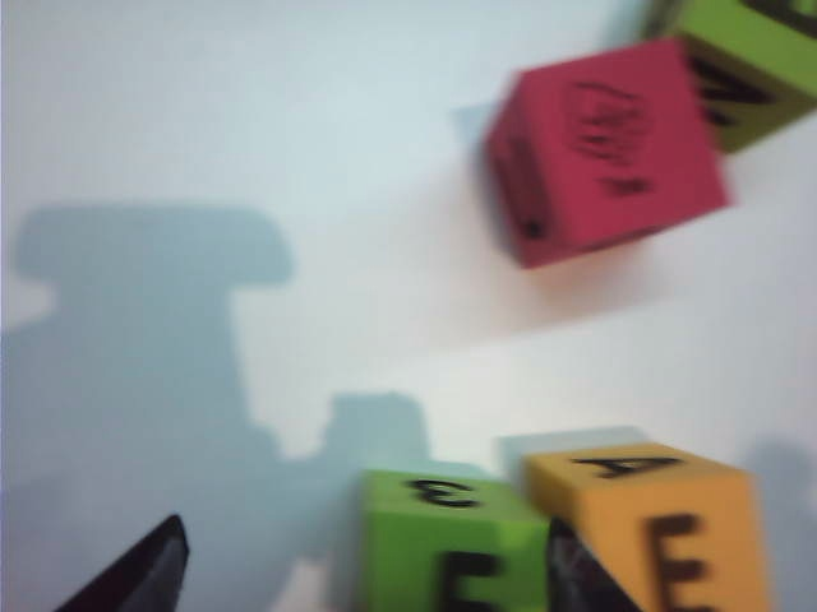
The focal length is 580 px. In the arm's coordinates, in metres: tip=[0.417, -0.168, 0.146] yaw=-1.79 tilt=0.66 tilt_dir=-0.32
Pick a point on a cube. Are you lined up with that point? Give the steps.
Cube: pixel (603, 158)
Going straight down, the gripper lands at: (366, 462)
Error right in the picture ≈ 0.063 m
Error up in the picture ≈ 0.090 m
Picture right, in the arm's axes = (cos(yaw), sin(yaw)) = (cos(-1.79), sin(-1.79)) = (-0.217, -0.976)
Picture up, in the arm's axes = (-sin(yaw), cos(yaw)) = (0.976, -0.217)
Move = error right × picture right + error up × picture up = 0.063 × (-0.217, -0.976) + 0.090 × (0.976, -0.217) = (0.074, -0.081) m
New position = tip + move = (0.417, -0.168) + (0.074, -0.081) = (0.491, -0.249) m
Distance to move = √(0.074² + (-0.081)²) = 0.110 m
Lined up (within 0.02 m)? 0.110 ≥ 0.02, so no
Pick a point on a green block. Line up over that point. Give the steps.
Green block: pixel (449, 542)
Going straight down, the gripper lands at: (366, 462)
Error right in the picture ≈ 0.023 m
Error up in the picture ≈ -0.014 m
Picture right, in the arm's axes = (cos(yaw), sin(yaw)) = (cos(-1.79), sin(-1.79)) = (-0.217, -0.976)
Picture up, in the arm's axes = (-sin(yaw), cos(yaw)) = (0.976, -0.217)
Move = error right × picture right + error up × picture up = 0.023 × (-0.217, -0.976) + (-0.014) × (0.976, -0.217) = (-0.019, -0.019) m
New position = tip + move = (0.417, -0.168) + (-0.019, -0.019) = (0.398, -0.187) m
Distance to move = √((-0.019)² + (-0.019)²) = 0.027 m
Lined up before the move (within 0.02 m)? 0.027 ≥ 0.02, so no
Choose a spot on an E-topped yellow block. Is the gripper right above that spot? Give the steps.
E-topped yellow block: pixel (665, 515)
Going straight down, the gripper lands at: (366, 462)
Error right in the picture ≈ 0.082 m
Error up in the picture ≈ -0.007 m
Picture right, in the arm's axes = (cos(yaw), sin(yaw)) = (cos(-1.79), sin(-1.79)) = (-0.217, -0.976)
Picture up, in the arm's axes = (-sin(yaw), cos(yaw)) = (0.976, -0.217)
Move = error right × picture right + error up × picture up = 0.082 × (-0.217, -0.976) + (-0.007) × (0.976, -0.217) = (-0.025, -0.079) m
New position = tip + move = (0.417, -0.168) + (-0.025, -0.079) = (0.392, -0.247) m
Distance to move = √((-0.025)² + (-0.079)²) = 0.083 m
Lined up (within 0.02 m)? 0.083 ≥ 0.02, so no
